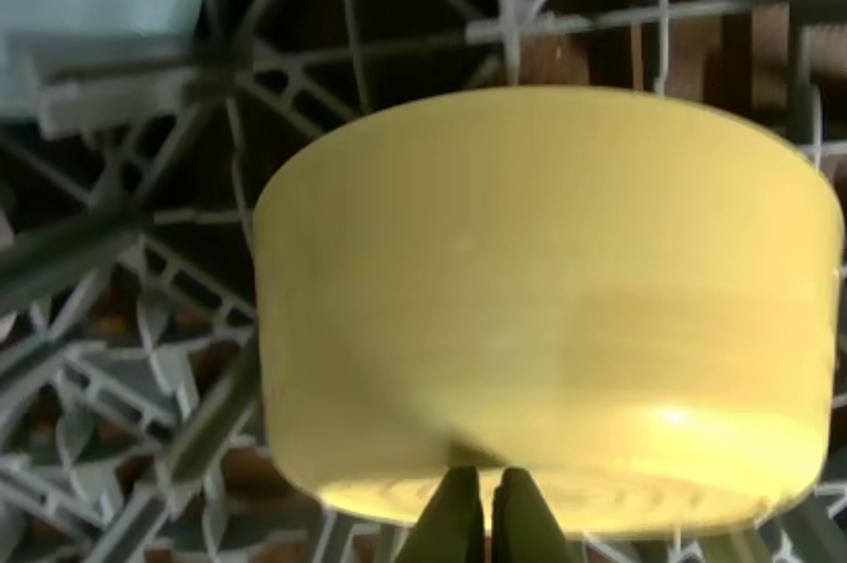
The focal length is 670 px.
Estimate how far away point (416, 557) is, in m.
0.07
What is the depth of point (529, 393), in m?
0.09
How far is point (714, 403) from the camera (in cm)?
9.5
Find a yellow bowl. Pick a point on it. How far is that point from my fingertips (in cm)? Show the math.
Where the fingertips would meet: pixel (475, 499), depth ≈ 9.5 cm
Yellow bowl: pixel (549, 249), depth ≈ 9.4 cm
Forward = object depth − fingertip depth = 9.4 − 9.5 = -0.1 cm
Right of the fingertips ≈ 1.0 cm
Down from the fingertips ≈ -3.6 cm
Straight-line distance = √(forward² + right² + down²) = √((-0.1)² + 1.0² + (-3.6)²) = 3.7 cm
